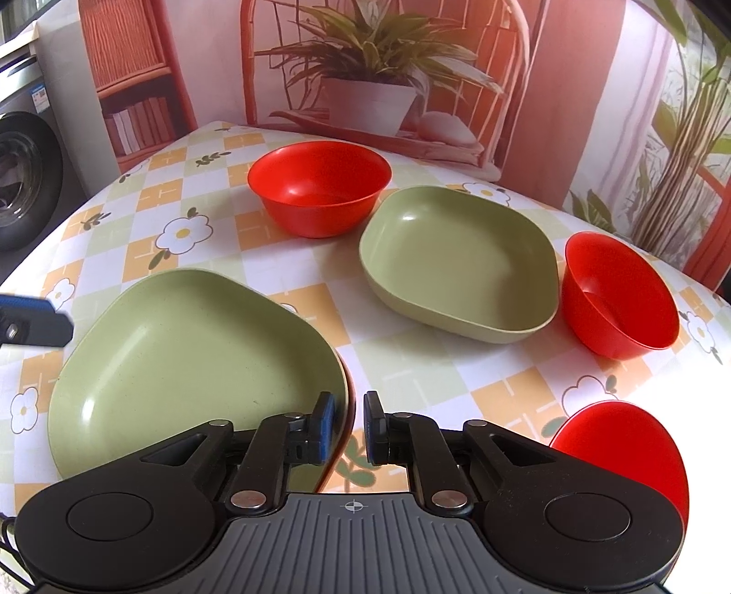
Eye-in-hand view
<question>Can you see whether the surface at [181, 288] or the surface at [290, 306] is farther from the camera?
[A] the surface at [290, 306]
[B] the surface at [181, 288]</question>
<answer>[A]</answer>
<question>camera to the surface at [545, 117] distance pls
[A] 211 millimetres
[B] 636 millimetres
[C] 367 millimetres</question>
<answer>[C]</answer>
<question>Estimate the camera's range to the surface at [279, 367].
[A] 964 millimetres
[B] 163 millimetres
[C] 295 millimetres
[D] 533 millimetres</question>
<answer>[B]</answer>
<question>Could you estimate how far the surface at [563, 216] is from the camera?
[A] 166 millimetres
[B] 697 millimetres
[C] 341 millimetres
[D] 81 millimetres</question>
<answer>[C]</answer>
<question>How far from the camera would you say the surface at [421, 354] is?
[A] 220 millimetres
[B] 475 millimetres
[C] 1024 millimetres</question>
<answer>[A]</answer>
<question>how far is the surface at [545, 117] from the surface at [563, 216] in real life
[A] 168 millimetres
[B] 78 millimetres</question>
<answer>[A]</answer>
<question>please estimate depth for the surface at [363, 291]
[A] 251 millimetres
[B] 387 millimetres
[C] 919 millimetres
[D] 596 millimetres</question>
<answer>[A]</answer>
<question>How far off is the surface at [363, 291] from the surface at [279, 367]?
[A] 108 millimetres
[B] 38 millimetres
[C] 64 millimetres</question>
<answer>[A]</answer>
